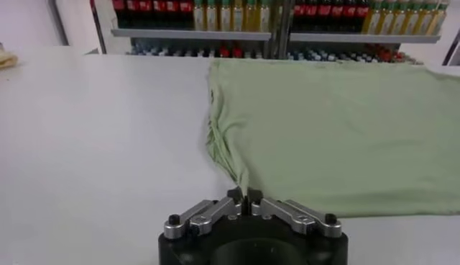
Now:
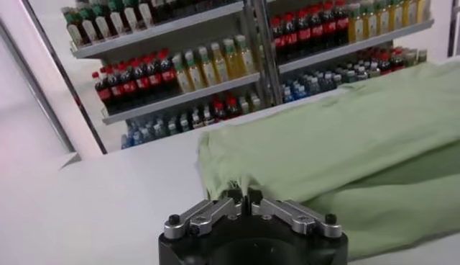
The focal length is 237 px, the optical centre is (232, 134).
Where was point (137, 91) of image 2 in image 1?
[152, 12]
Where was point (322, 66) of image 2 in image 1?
[329, 47]
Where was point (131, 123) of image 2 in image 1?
[135, 44]
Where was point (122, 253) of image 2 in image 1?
[146, 115]
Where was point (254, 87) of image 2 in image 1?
[262, 46]
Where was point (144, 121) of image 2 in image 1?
[149, 45]
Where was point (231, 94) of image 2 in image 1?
[238, 46]
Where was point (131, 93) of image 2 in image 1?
[146, 13]
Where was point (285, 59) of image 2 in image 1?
[299, 28]
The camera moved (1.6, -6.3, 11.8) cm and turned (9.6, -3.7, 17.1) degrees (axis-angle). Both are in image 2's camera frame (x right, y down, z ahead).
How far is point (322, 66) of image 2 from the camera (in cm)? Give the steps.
Match in image 1: (329, 47)
Lens distortion: small
With the camera's turn undone = (329, 47) rotated by (-9.6, 3.7, -17.1) degrees = (318, 62)
Parallax in x = 318 - 322 = -4 px, too small to triangulate
Depth by eye ≈ 152.6 cm
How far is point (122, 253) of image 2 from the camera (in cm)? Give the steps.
Match in image 1: (146, 115)
Lens distortion: small
With the camera's turn undone = (146, 115) rotated by (-9.6, 3.7, -17.1) degrees = (166, 178)
Parallax in y = 178 - 253 = -75 px
Pixels from centre = 178 - 134 = 44 px
Depth = (focal length * move down - pixels from centre * move ahead) / parallax = (237 * (-6.3) - 44 * 11.8) / (-75) = (-1493.1 - 519.2) / (-75) = -2012.3 / (-75) = 26.8 cm
